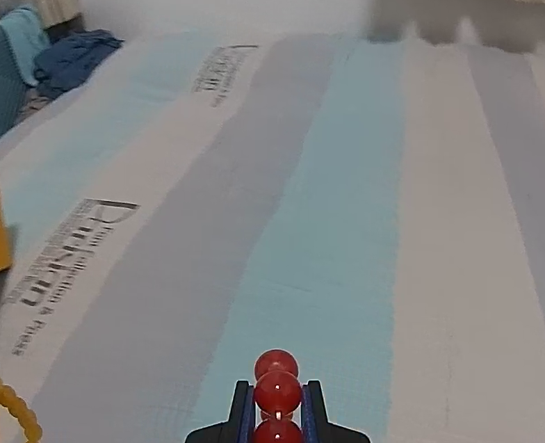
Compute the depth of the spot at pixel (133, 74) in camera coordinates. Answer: roughly 97.1 cm
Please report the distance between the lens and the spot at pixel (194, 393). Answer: roughly 31.9 cm
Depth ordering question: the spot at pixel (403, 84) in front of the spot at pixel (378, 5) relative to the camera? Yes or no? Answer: yes
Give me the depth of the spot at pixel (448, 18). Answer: roughly 94.0 cm
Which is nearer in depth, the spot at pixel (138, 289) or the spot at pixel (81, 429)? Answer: the spot at pixel (81, 429)
